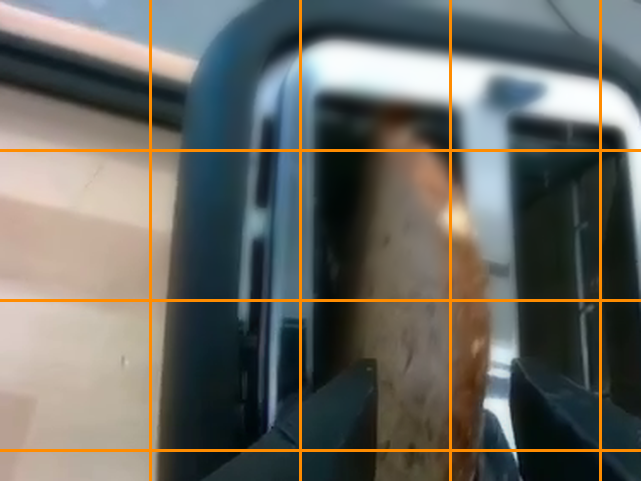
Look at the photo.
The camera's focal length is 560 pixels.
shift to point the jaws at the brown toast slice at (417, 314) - left by 0.8 centimetres, up by 1.1 centimetres
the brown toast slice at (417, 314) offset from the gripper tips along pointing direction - 1.3 centimetres
